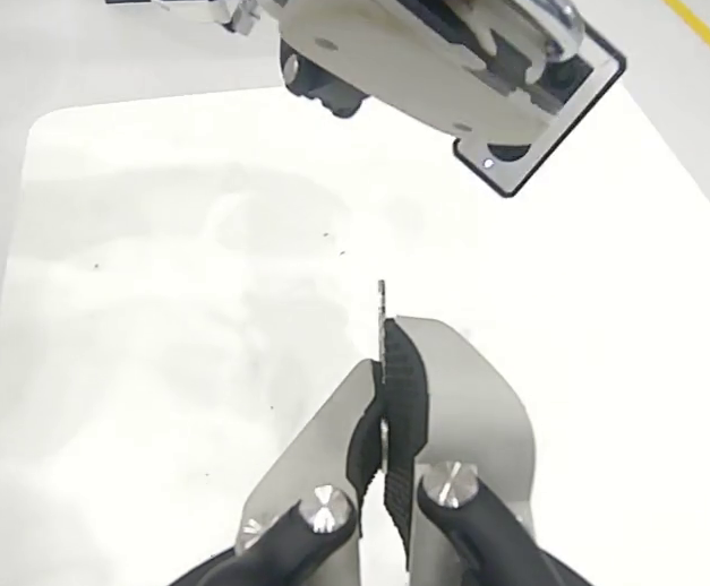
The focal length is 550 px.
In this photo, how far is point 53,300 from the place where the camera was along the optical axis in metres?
0.396

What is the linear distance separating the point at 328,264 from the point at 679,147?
1855 millimetres

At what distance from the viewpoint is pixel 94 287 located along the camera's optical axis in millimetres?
404

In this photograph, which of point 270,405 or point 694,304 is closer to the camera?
point 270,405

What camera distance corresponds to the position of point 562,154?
524 millimetres

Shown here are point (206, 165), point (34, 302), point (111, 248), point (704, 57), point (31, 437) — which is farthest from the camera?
point (704, 57)

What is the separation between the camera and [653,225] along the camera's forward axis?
472mm

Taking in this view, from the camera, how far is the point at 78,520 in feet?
0.975

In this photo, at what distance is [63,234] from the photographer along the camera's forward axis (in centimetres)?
43.6

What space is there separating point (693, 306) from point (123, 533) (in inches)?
17.32

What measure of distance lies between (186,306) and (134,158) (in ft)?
0.599

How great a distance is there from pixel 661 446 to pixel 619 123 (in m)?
0.355

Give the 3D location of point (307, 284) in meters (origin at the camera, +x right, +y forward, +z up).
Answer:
(-0.034, 0.413, 0.006)

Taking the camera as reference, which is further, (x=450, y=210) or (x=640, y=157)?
(x=640, y=157)

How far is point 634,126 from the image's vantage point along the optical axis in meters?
0.558

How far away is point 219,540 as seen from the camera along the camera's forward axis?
0.293 metres

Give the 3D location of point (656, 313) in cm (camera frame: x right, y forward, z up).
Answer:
(23.5, 41.1, -1.6)
